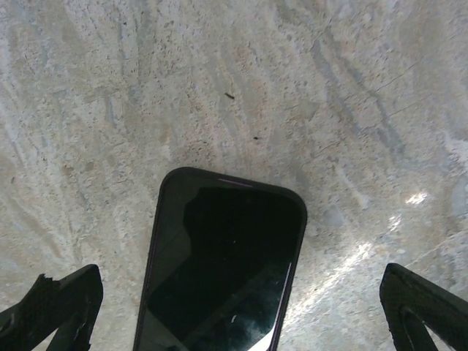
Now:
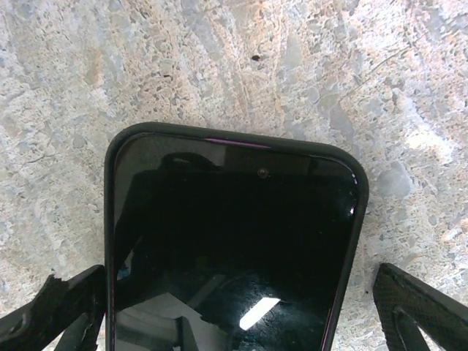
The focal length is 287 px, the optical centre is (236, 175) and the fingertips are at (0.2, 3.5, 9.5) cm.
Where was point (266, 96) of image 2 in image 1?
[260, 159]
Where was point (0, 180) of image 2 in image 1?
[96, 192]
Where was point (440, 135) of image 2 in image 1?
[360, 191]
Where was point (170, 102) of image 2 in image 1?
[204, 157]
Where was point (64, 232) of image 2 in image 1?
[128, 228]
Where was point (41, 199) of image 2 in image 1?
[118, 205]
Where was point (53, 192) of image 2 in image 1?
[127, 202]
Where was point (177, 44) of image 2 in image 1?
[213, 126]
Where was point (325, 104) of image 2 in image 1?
[293, 167]
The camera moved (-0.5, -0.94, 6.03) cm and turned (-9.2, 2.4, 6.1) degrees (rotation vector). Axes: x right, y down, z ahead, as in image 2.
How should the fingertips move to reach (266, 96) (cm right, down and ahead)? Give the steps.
Same point in image 1: (260, 159)
Lens distortion: small
With the camera's turn undone = (260, 159) rotated by (9.2, -2.4, -6.1) degrees = (244, 110)
Parallax in x = 244 - 266 = -22 px
Pixels from centre = 244 - 236 = 8 px
Depth = (focal length * move right - pixels from centre * move ahead) / parallax = (287 * (-0.5) - 8 * 6.03) / (-22) = (-143.5 - 48.24) / (-22) = -191.74 / (-22) = 8.7 cm
Right of the camera = (x - centre x) * depth / focal length = (266 - 236) * 8.7 / 287 = 0.9 cm
Down from the camera = (y - centre y) * depth / focal length = (96 - 175) * 8.7 / 287 = -2.4 cm
Offset = (right, down, depth) - fingertips = (0.9, -2.4, 8.7) - (0.2, 3.5, 9.5) = (0.7, -5.9, -0.8) cm
Would closing now pinch that exact spot? no
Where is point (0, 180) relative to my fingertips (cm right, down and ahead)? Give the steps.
Same point in image 1: (96, 192)
Lens distortion: small
With the camera's turn undone = (96, 192) rotated by (9.2, -2.4, -6.1) degrees = (81, 162)
Parallax in x = 81 - 0 = 81 px
Pixels from centre = 81 - 236 = -155 px
Depth = (focal length * move right - pixels from centre * move ahead) / parallax = (287 * (-0.5) - (-155) * 6.03) / 81 = (-143.5 - (-934.65)) / 81 = 791.15 / 81 = 9.8 cm
Right of the camera ≈ -8.2 cm
Down from the camera ≈ 0.2 cm
Offset = (right, down, depth) - fingertips = (-8.2, 0.2, 9.8) - (0.2, 3.5, 9.5) = (-8.4, -3.3, 0.3) cm
Would closing now pinch that exact spot? no
